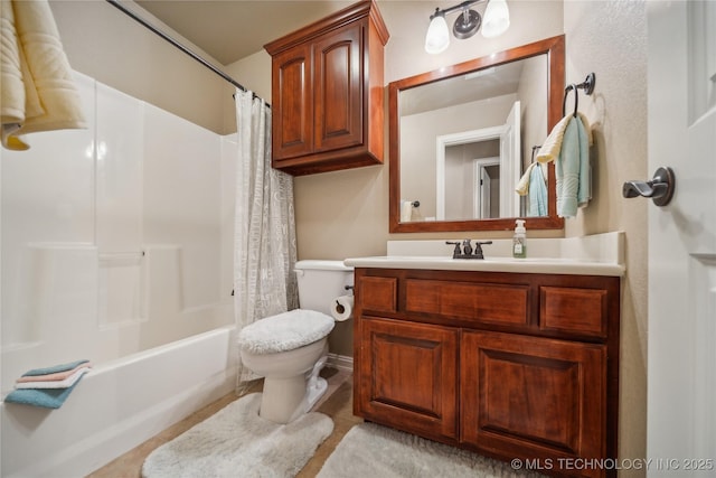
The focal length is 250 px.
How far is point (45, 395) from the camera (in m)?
0.83
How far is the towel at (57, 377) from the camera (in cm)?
85.8
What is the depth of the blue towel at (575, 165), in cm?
93.8
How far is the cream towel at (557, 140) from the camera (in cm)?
95.7
